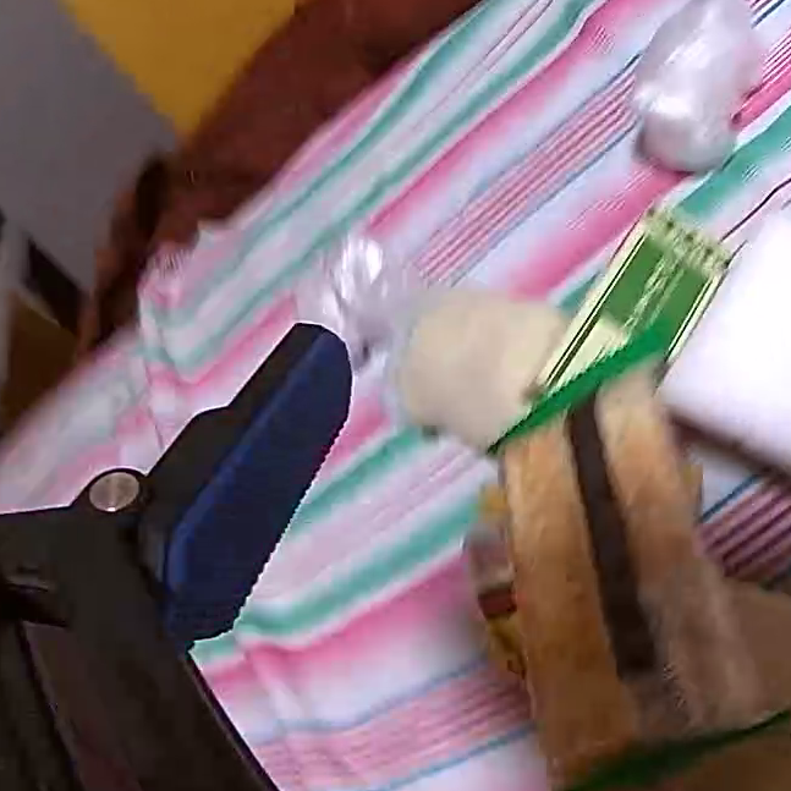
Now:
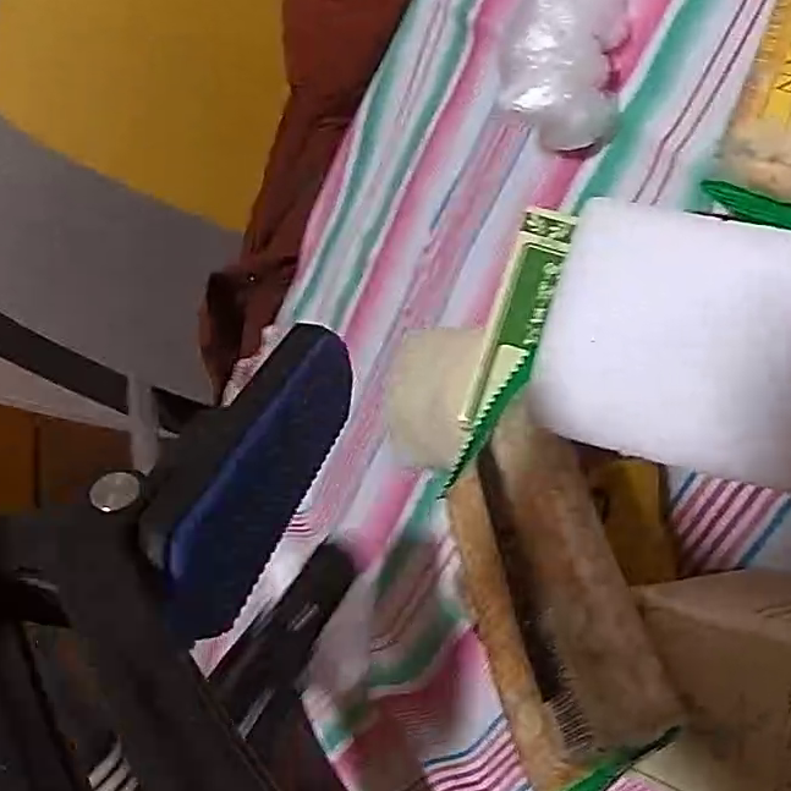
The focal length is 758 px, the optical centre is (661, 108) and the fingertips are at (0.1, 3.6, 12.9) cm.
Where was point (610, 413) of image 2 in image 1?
[747, 406]
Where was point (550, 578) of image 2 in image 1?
[660, 554]
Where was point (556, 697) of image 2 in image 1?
[641, 673]
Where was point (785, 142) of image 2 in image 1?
out of view
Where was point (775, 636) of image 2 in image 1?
out of view
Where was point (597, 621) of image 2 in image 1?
[707, 603]
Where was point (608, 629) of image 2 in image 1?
[715, 612]
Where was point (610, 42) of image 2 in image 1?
[750, 83]
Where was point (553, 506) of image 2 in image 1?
[669, 484]
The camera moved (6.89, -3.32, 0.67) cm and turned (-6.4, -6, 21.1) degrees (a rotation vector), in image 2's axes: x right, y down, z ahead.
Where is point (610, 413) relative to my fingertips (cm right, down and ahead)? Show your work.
Match in image 1: (747, 406)
Lens distortion: noticeable, but triangulation still works here
Without the rotation = (747, 406) rotated by (6.4, 6, -21.1) degrees = (909, 256)
Disparity in x = 909 - 610 = 299 px
Pixels from centre = 909 - 661 = 248 px
Depth = (focal length * move right - pixels from centre * move ahead) / disparity = (758 * 6.89 - 248 * 0.67) / 299 = (5222.62 - 166.16) / 299 = 5056.46 / 299 = 16.9 cm
Right of the camera ≈ -1.2 cm
Down from the camera ≈ 7.2 cm
From the fingertips = (right, down, depth) - fingertips = (-1.2, 7.2, 16.9) - (0.1, 3.6, 12.9) = (-1.3, 3.6, 4.0) cm
Would the fingertips close on that exact spot? no
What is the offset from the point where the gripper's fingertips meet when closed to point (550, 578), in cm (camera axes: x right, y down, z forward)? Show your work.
Match in image 1: (660, 554)
Lens distortion: too large to triangulate
Estimated depth ≈ 13.9 cm
Right of the camera ≈ -2.4 cm
Down from the camera ≈ 10.1 cm
From the fingertips = (right, down, depth) - fingertips = (-2.4, 10.1, 13.9) - (0.1, 3.6, 12.9) = (-2.5, 6.5, 1.0) cm
Would the fingertips close on that exact spot? no
